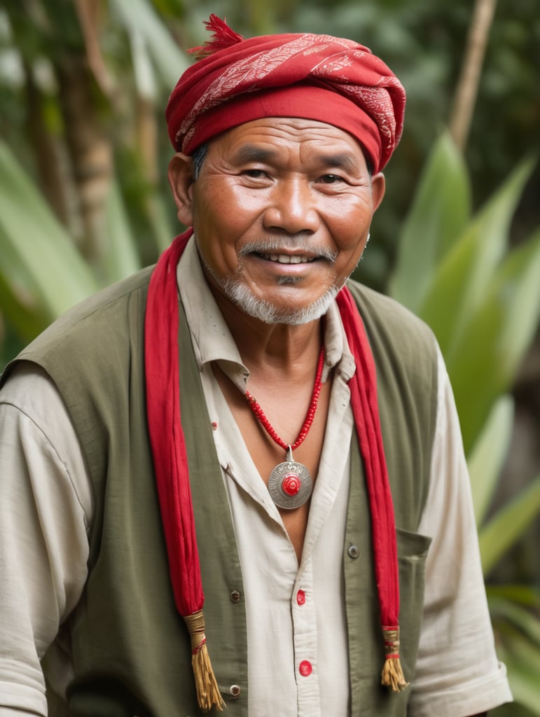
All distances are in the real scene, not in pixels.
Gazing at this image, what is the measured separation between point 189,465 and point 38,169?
2.02 m

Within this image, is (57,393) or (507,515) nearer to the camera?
(57,393)

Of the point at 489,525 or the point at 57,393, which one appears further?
the point at 489,525

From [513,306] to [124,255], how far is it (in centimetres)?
104

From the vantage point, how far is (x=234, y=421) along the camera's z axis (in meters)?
1.34

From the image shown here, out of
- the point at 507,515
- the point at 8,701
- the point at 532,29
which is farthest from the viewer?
the point at 532,29

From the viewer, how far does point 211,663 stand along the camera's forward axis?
1.25 m

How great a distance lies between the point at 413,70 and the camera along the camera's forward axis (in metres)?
3.85

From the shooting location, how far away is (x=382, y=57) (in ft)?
12.6

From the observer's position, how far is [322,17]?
3.82 metres

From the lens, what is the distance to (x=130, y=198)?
308 centimetres

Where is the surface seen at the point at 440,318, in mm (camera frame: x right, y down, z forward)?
(444, -103, 2453)

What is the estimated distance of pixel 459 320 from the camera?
2.46 meters

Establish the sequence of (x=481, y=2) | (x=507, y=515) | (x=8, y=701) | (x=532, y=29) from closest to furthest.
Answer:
(x=8, y=701)
(x=507, y=515)
(x=481, y=2)
(x=532, y=29)

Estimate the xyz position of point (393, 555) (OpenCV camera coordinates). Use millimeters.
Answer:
(182, 290, 1388)

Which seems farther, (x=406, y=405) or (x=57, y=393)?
(x=406, y=405)

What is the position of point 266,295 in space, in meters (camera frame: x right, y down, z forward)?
(0.00, -0.09, 1.29)

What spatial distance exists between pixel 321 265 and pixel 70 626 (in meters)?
0.61

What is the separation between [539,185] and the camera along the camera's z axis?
14.5 feet

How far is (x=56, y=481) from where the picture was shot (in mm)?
1215

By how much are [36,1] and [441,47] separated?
1942mm

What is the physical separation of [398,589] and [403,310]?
459mm

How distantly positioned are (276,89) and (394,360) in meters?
0.47
